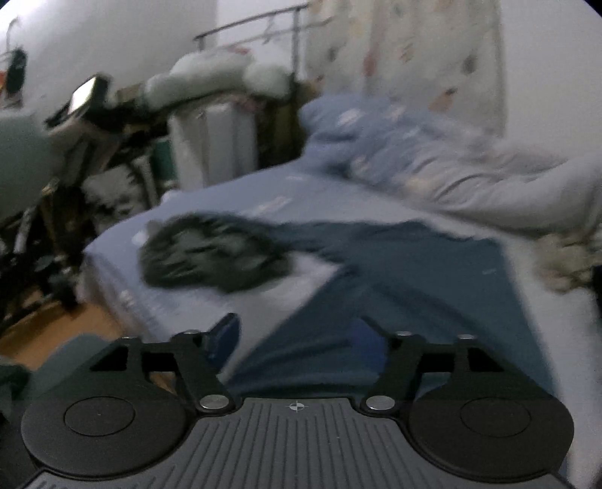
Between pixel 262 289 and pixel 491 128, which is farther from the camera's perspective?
pixel 491 128

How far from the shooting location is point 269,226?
700mm

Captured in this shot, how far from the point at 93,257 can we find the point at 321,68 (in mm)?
1517

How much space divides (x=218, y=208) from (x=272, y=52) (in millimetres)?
1348

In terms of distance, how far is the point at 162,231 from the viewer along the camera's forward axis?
1.796 ft

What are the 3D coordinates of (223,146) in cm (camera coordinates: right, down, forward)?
(-35.2, -50.9, 126.6)

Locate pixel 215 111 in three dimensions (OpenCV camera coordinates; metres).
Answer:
(-0.377, -0.653, 1.160)

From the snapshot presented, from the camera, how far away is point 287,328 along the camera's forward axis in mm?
432

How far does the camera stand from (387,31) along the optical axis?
110.5 centimetres

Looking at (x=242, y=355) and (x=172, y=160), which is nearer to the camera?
(x=242, y=355)

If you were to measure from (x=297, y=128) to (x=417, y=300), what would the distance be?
1.358 m

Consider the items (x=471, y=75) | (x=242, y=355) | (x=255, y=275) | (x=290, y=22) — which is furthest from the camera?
(x=290, y=22)

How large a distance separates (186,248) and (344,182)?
670mm

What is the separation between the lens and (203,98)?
1209 millimetres

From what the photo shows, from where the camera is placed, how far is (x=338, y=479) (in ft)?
0.120

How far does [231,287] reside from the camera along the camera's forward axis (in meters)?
0.508

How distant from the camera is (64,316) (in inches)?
38.79

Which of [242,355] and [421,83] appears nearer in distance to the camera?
[242,355]

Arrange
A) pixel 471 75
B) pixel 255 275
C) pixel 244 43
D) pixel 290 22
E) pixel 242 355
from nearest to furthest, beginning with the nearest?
pixel 242 355, pixel 255 275, pixel 471 75, pixel 290 22, pixel 244 43

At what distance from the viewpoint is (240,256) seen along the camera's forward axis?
1.710 feet

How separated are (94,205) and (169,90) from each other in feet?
2.289

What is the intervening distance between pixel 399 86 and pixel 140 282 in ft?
4.711

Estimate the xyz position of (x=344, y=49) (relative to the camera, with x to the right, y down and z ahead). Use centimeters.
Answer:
(26.3, -114.5, 128.5)
